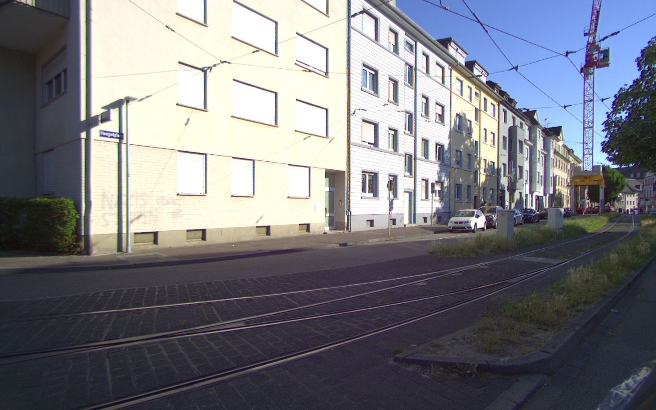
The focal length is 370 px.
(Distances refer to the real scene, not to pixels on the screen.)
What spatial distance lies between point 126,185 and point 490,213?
2395 centimetres

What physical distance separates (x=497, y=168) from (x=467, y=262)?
35.6 m

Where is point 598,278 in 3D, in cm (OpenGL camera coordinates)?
(518, -135, -707)

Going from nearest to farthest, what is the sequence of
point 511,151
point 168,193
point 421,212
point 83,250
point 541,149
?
point 83,250 < point 168,193 < point 421,212 < point 511,151 < point 541,149

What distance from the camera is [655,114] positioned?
1274 inches

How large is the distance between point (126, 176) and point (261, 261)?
5049mm

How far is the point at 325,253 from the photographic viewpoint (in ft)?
39.8

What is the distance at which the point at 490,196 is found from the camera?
4014 centimetres

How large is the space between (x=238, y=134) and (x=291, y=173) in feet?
11.0

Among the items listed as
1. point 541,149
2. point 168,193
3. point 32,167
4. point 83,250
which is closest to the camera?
point 83,250

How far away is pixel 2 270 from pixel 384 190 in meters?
18.4

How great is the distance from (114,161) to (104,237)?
223cm

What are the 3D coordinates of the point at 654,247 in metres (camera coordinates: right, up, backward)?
(11.12, -1.38, -12.61)

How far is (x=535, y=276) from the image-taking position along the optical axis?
8.15 metres

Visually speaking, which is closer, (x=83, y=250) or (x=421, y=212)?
(x=83, y=250)

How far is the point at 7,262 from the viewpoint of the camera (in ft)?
31.2

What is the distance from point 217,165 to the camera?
13981mm

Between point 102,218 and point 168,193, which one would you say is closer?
point 102,218

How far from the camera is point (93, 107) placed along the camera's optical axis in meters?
10.8

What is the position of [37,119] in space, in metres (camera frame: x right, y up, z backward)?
(-10.68, 3.03, -13.56)

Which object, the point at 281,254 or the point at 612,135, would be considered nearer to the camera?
the point at 281,254

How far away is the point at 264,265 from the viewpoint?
963cm

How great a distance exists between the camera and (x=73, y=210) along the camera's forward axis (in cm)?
1049
